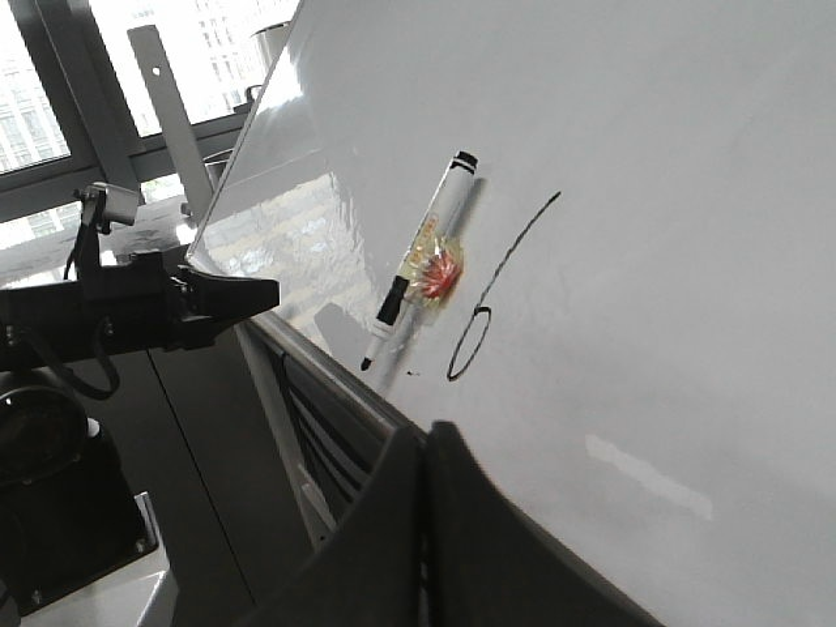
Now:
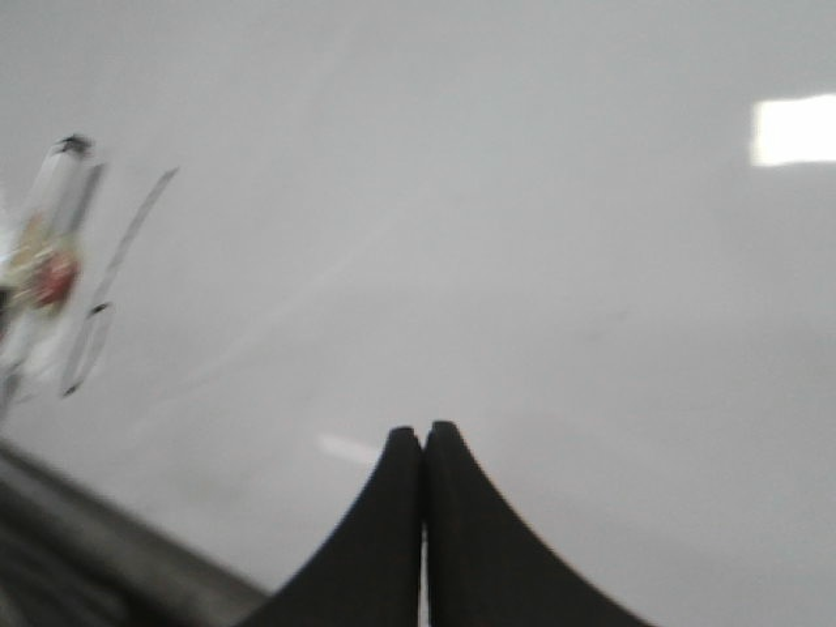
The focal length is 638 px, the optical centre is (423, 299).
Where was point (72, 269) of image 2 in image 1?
[454, 271]
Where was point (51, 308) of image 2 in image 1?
[437, 302]
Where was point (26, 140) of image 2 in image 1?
[413, 151]
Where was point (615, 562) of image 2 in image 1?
out of view
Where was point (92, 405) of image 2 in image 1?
[471, 393]
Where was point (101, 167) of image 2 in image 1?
[480, 182]
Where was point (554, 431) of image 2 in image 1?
out of view
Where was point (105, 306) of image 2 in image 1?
[486, 308]
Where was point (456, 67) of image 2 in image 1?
out of view
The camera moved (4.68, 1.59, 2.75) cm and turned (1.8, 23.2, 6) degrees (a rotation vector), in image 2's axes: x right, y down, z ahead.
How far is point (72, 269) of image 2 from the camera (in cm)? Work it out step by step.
In image 1: (454, 271)
Lens distortion: small
Without the rotation = (454, 271) rotated by (-1.8, -23.2, -6) degrees = (184, 301)
Parallax in x = 184 - 72 = 112 px
Pixels from centre = 184 - 423 = -239 px
Depth = (focal length * move right - pixels from centre * move ahead) / parallax = (638 * 4.68 - (-239) * 2.75) / 112 = (2985.84 - (-657.25)) / 112 = 3643.09 / 112 = 32.5 cm
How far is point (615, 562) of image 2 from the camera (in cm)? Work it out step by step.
In image 1: out of view, so can't triangulate
Depth: about 15.4 cm
